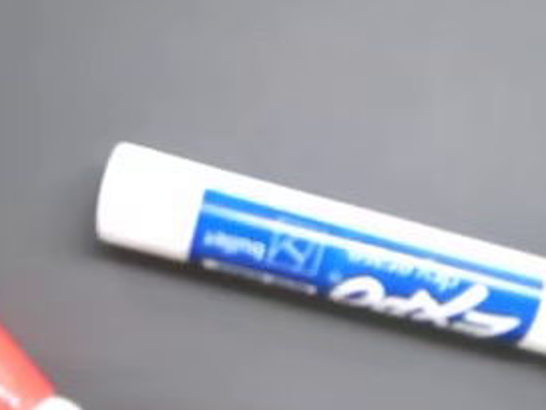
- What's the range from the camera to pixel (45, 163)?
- About 141 millimetres
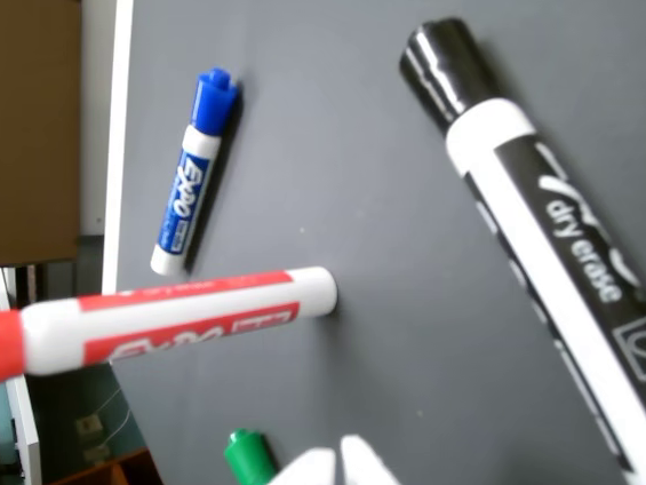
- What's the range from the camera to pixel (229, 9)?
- About 173 millimetres
